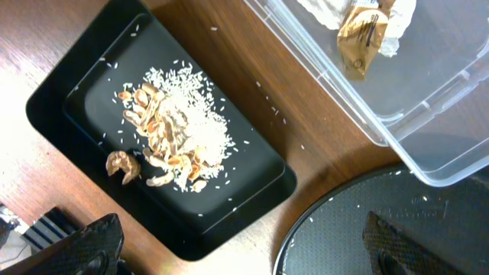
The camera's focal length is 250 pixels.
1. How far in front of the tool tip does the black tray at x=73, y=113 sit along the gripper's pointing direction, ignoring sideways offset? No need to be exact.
approximately 22 cm
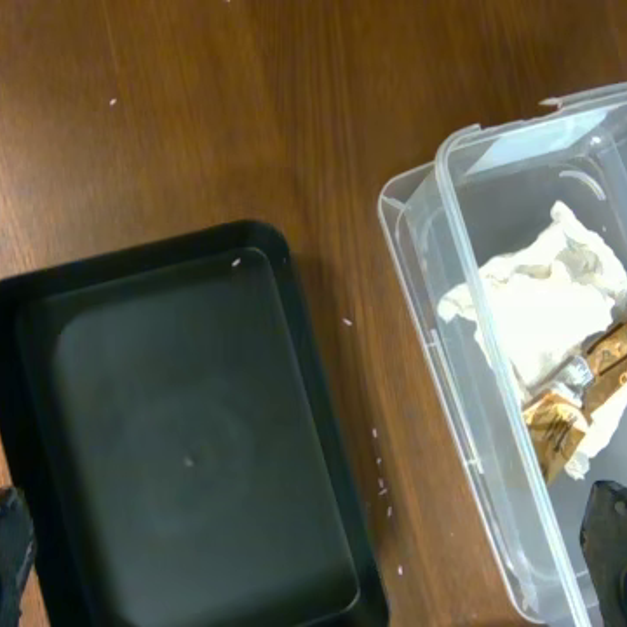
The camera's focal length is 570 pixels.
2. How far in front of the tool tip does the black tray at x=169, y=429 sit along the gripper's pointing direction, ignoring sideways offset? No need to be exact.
approximately 22 cm
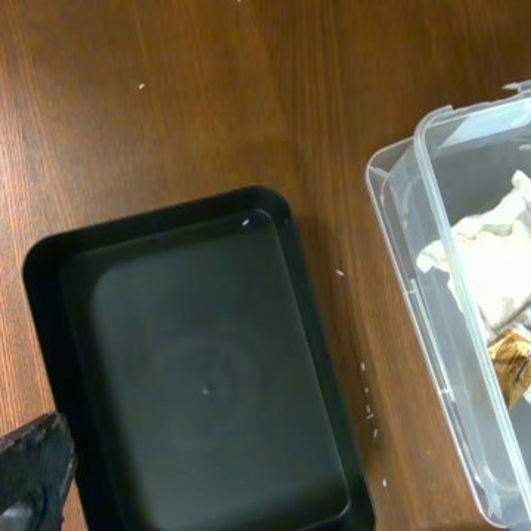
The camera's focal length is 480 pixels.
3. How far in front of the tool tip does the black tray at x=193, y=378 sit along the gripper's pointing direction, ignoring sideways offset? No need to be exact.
approximately 22 cm
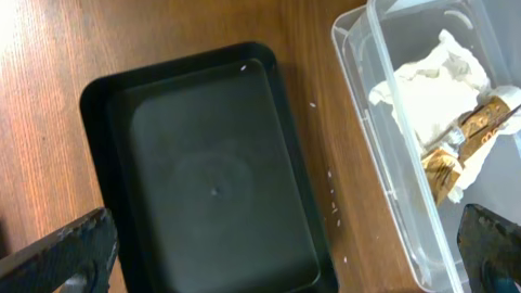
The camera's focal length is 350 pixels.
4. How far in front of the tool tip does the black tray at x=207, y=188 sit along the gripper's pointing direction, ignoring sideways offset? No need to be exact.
approximately 22 cm
